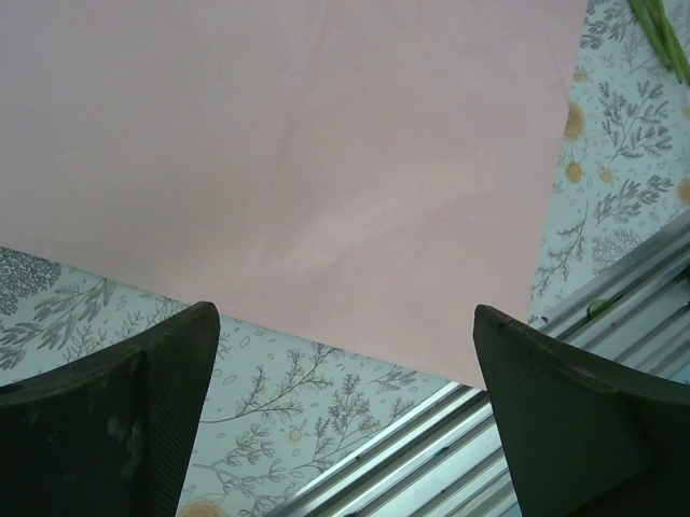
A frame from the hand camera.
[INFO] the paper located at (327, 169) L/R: Left.
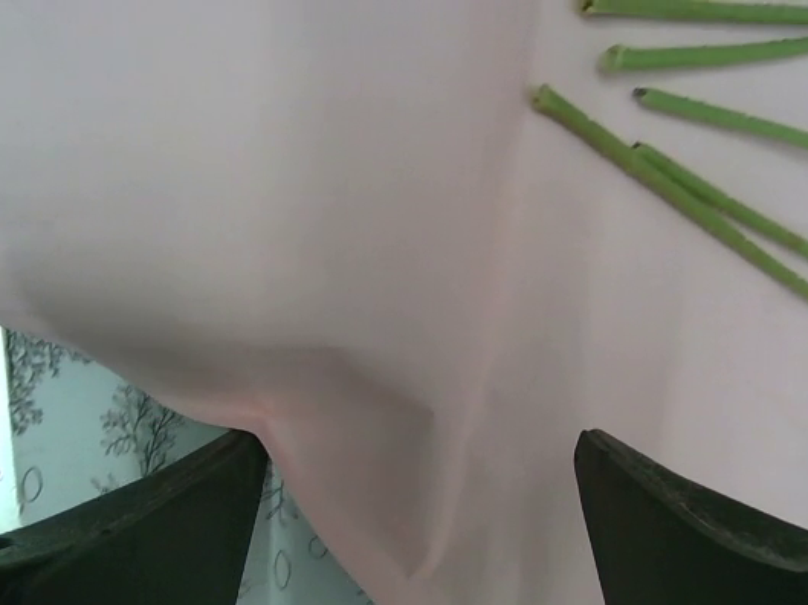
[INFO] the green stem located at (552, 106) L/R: Right.
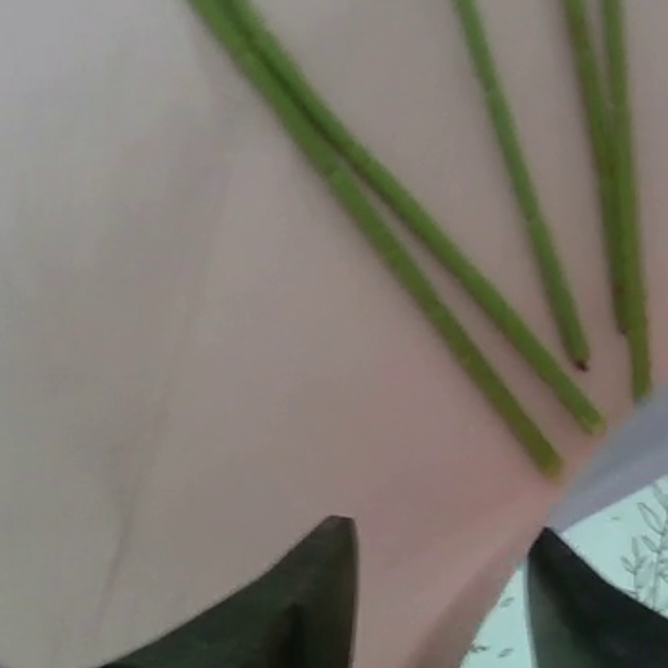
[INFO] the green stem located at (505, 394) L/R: Right.
